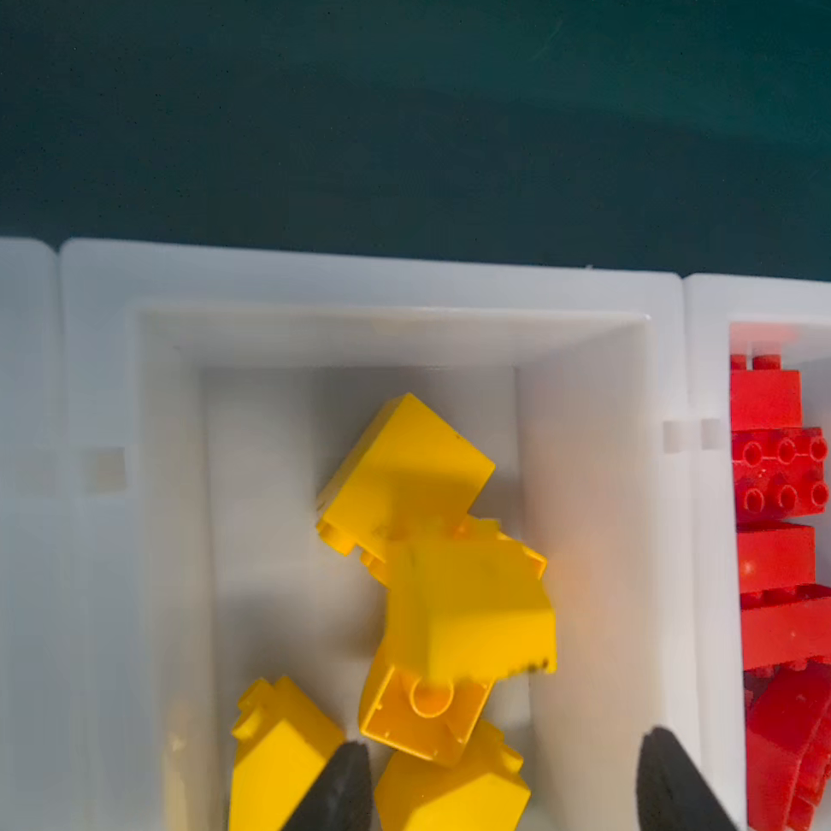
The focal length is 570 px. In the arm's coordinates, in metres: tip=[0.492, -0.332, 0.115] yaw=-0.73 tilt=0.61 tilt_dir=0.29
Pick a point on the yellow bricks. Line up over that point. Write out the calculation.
Yellow bricks: pixel (443, 580)
Spot straight below the gripper: (428, 675)
Gap right in the image: about 0.005 m
Gap up in the image: about 0.020 m
Image right, in the arm's axes = (cos(yaw), sin(yaw)) = (cos(-0.73), sin(-0.73)) = (0.745, -0.667)
Image up, in the arm's axes = (-sin(yaw), cos(yaw)) = (0.667, 0.745)
Move = gap right * image right + gap up * image up = 0.005 * (0.745, -0.667) + 0.020 * (0.667, 0.745) = (0.017, 0.012) m
New position = tip + move = (0.492, -0.332) + (0.017, 0.012) = (0.509, -0.320) m
Length of the move = sqrt(0.017^2 + 0.012^2) = 0.021 m
Lined up before moving (within 0.02 m)? 0.021 >= 0.02, so no
